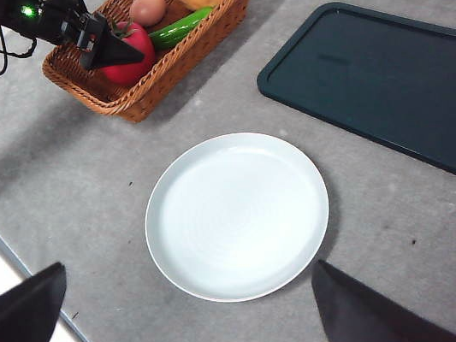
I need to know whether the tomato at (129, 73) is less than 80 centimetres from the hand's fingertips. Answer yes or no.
Yes.
